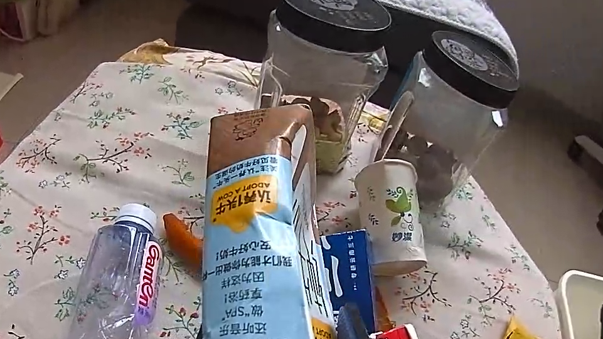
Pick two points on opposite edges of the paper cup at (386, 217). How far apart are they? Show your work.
True size ≈ 4.8 cm
Endpoints: (360, 221), (419, 213)
Apparent size = √((419 - 360)² + (221 - 213)²) = 60 px
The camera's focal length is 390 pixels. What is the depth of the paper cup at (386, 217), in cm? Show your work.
Depth = focal length × true size / apparent size = 390 × 4.8 / 60 = 31.2 cm
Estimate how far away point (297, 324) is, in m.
0.09
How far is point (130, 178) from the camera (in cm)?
33.6
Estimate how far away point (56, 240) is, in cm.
28.8
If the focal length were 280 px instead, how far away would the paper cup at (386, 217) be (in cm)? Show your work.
Depth = focal length × true size / apparent size = 280 × 4.8 / 60 = 22.4 cm
